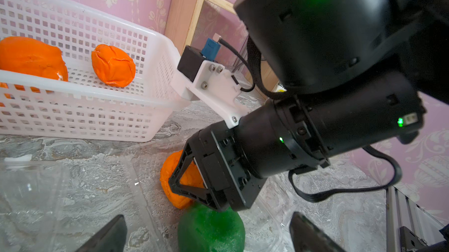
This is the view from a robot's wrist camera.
fingertips to the white basket at (79, 108) under 10 cm?
Options: No | Yes
No
Is the tool tip closer to the green fruit at (211, 232) or the bright orange at (114, 66)?
Options: the bright orange | the green fruit
the green fruit
If I wanted my jaws lined up with the container at (145, 157), how far would I slide sideways?
Options: 10 cm right | 10 cm left
10 cm left
Distance from the jaw tips to the container at (145, 157) along the approach axis?
Options: 15 cm | 24 cm
15 cm
